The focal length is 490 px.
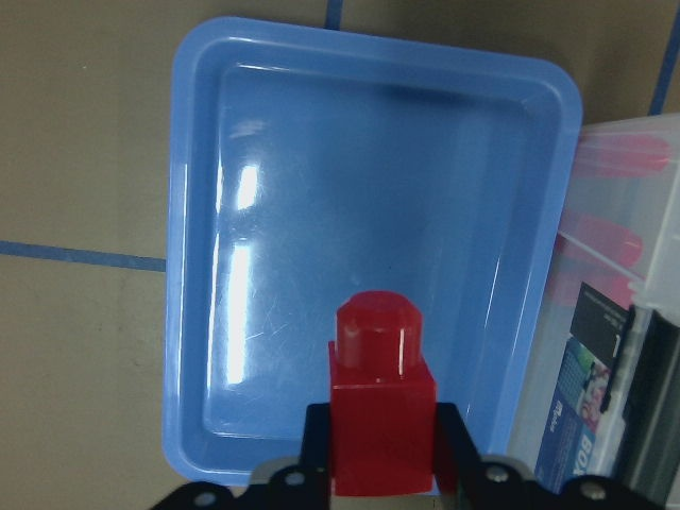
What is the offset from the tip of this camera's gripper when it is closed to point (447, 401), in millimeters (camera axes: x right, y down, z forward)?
(74, 61, 244)

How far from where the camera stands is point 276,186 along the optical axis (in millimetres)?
349

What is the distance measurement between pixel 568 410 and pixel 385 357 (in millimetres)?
181

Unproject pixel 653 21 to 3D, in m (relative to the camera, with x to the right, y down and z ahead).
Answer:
(0.215, -0.162, 0.338)

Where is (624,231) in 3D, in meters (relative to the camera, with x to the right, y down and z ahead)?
(0.140, -0.013, 0.244)

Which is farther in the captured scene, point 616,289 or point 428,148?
point 428,148

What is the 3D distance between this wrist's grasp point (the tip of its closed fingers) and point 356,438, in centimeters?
2.0

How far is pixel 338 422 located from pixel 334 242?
0.228 m

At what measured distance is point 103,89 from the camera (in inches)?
12.75

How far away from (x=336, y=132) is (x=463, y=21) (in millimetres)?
111

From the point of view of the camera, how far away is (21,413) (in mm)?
383

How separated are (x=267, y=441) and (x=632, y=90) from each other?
1.251 feet

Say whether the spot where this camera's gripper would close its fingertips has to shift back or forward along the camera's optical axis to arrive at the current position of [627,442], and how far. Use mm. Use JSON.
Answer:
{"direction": "forward", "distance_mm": 59}

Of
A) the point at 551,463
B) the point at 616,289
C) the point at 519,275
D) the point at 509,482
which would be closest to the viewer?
the point at 509,482

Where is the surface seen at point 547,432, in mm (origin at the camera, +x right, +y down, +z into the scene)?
(126, 109, 304)

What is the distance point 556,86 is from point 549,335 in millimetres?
169

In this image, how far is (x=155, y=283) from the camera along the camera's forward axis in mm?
361

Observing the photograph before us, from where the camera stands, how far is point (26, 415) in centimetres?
38.4

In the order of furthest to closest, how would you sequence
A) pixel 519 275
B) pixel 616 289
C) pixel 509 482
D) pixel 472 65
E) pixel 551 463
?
1. pixel 519 275
2. pixel 472 65
3. pixel 551 463
4. pixel 616 289
5. pixel 509 482

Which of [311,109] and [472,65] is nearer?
[472,65]

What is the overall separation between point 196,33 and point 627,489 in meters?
0.302

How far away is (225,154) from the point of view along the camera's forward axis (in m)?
0.340

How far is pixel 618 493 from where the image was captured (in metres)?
0.104

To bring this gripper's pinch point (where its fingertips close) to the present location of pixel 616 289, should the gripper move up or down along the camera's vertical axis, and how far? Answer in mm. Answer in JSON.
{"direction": "up", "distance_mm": 42}

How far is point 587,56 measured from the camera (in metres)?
0.340

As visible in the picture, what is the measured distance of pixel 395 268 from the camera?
37.1 cm

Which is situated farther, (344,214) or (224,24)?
(344,214)
